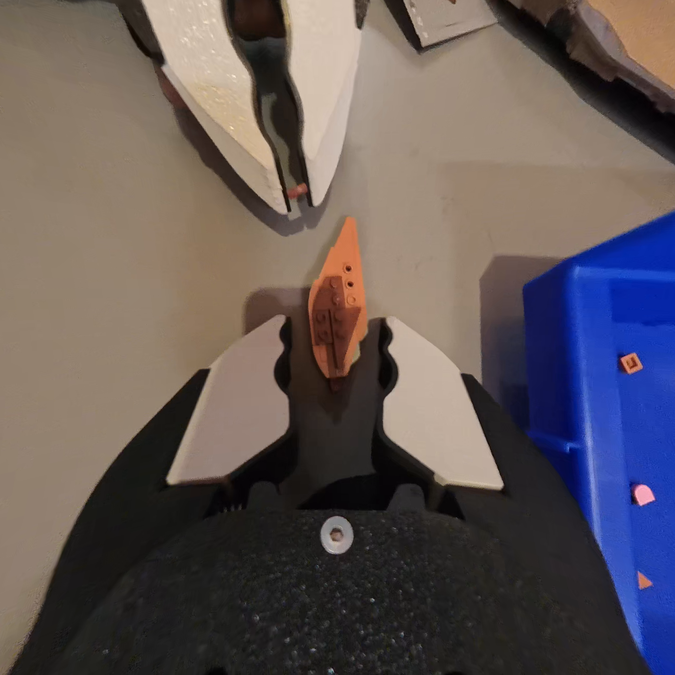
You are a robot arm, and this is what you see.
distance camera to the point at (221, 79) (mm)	92
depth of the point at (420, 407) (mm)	81
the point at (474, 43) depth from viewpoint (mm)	170
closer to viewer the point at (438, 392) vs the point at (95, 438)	point at (438, 392)
